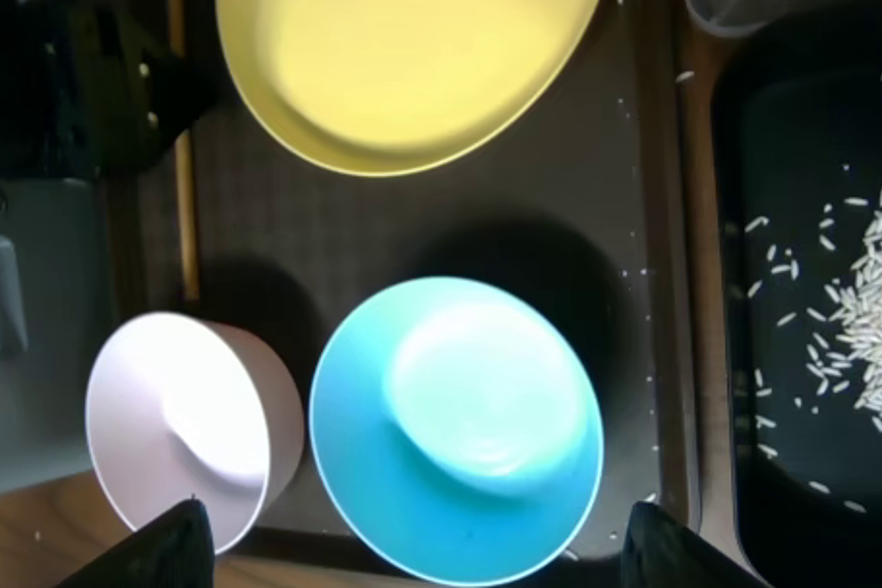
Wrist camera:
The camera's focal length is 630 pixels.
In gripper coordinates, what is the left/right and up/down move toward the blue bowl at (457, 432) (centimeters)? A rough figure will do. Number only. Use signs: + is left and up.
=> (-2, -9)
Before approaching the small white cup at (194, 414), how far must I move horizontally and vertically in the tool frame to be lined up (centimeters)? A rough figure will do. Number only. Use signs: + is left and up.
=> (+12, -12)
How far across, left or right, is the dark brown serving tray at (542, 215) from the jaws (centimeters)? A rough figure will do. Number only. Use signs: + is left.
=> -5
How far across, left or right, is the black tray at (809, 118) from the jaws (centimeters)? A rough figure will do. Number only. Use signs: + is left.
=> -14
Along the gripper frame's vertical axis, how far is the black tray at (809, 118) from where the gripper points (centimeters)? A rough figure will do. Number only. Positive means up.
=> +5
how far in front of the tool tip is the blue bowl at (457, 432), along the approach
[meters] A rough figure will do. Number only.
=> 0.16
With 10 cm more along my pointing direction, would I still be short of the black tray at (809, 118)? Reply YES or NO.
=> YES.
